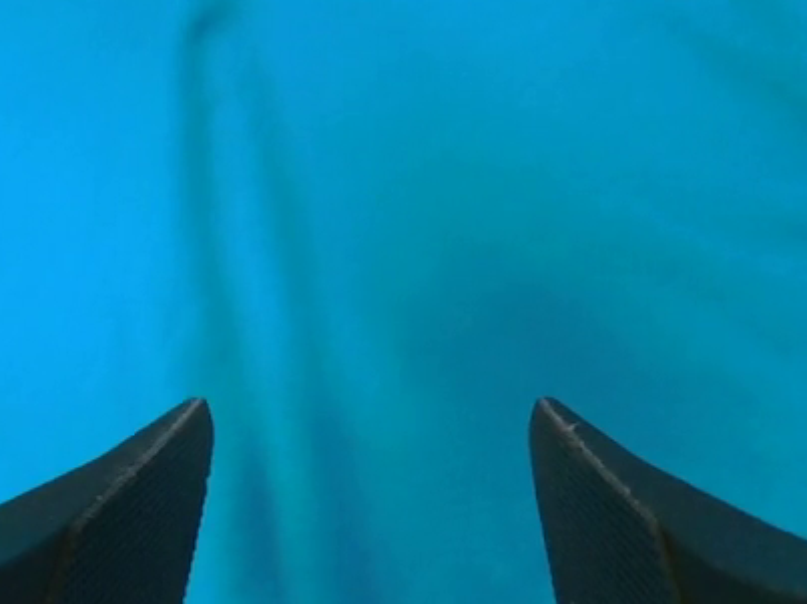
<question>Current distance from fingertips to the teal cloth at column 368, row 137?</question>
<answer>10.2 centimetres</answer>
